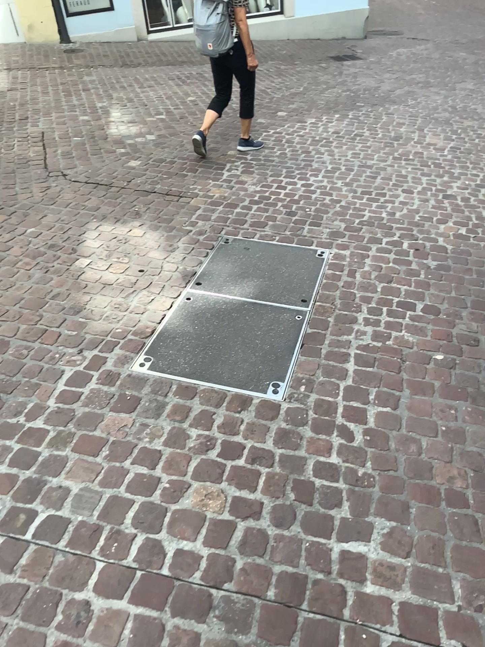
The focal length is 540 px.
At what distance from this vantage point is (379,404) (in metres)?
2.06

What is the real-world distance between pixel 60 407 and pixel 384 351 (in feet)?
4.44

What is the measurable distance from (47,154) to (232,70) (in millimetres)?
1663

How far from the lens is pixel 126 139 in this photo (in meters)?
4.80

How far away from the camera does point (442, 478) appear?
1.77 meters

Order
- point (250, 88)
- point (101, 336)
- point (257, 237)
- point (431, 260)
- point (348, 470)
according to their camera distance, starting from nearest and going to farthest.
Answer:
point (348, 470) → point (101, 336) → point (431, 260) → point (257, 237) → point (250, 88)

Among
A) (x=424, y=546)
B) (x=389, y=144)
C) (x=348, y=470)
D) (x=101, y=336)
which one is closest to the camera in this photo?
(x=424, y=546)

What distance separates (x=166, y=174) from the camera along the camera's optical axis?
161 inches

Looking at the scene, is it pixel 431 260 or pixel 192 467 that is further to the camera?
pixel 431 260

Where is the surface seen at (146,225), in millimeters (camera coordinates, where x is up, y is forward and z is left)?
(574, 3359, 594)

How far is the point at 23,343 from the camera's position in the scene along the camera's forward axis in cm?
238

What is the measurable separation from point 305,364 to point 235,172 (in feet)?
7.65

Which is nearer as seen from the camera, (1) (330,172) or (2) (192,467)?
(2) (192,467)

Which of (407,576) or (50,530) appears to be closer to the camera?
(407,576)

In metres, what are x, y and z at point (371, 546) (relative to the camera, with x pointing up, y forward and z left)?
(-0.67, 1.57, -0.38)

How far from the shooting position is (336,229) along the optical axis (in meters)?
3.33

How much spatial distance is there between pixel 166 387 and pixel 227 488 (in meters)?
0.55

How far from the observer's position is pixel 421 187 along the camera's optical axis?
3910 millimetres

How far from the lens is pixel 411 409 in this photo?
2037mm

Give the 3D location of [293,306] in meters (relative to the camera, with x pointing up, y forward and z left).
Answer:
(0.05, 2.63, -0.25)

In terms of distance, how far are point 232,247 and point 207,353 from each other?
100 centimetres

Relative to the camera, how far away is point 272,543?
1.57 meters

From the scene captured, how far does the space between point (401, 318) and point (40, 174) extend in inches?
116
